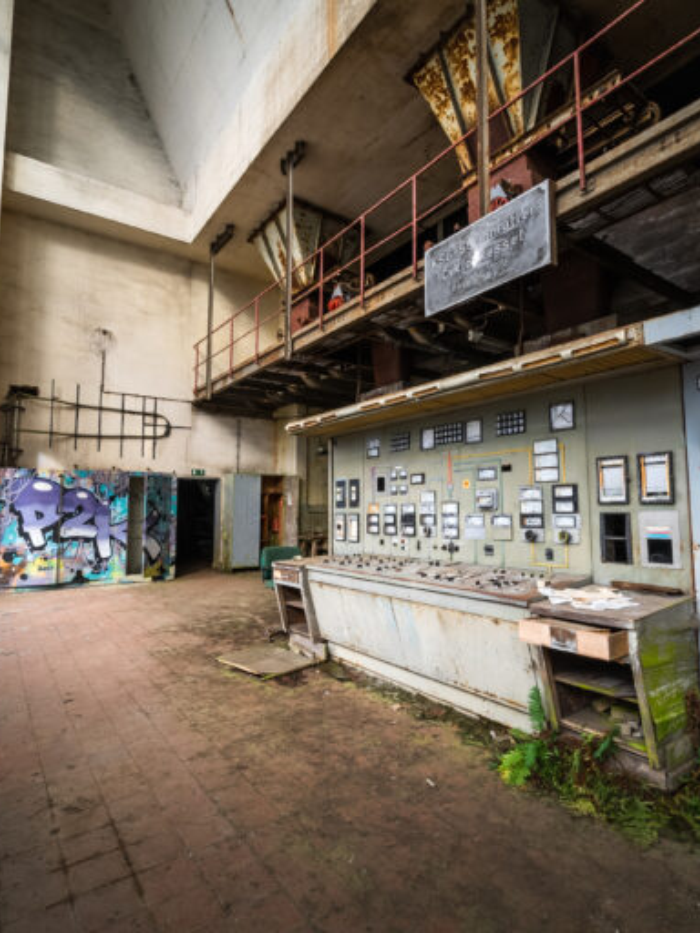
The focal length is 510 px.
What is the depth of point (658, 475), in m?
3.665
